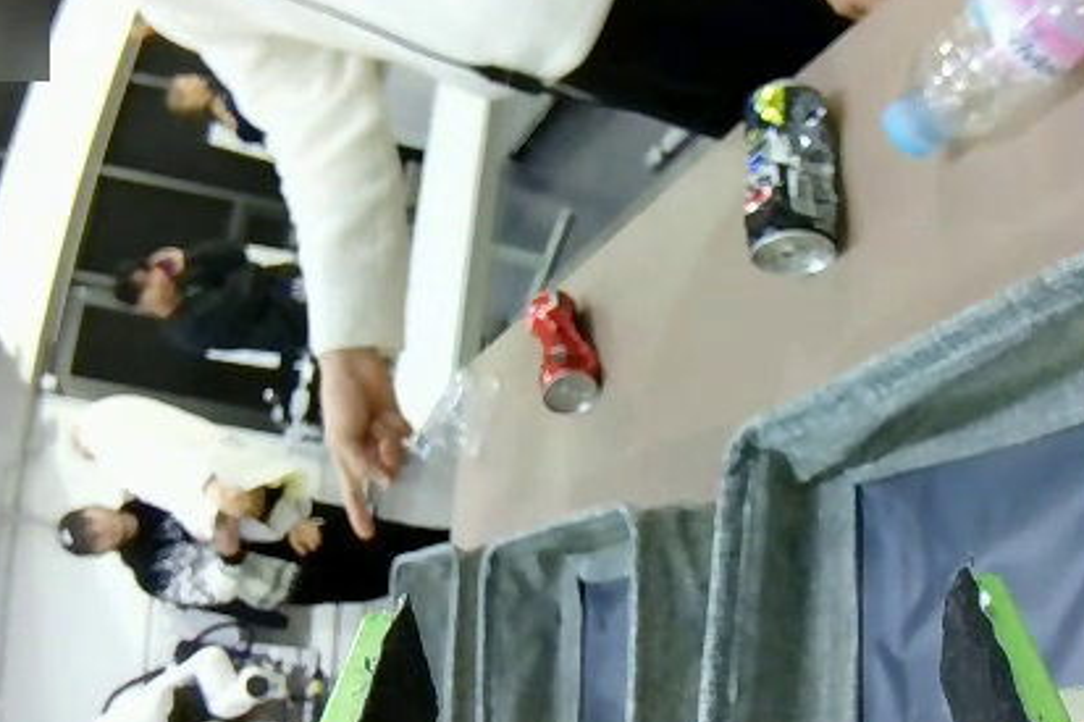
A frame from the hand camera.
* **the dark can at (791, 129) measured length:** 4.7 inches
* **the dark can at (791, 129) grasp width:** 2.2 inches
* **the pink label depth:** 14.9 inches
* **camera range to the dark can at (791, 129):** 22.4 inches
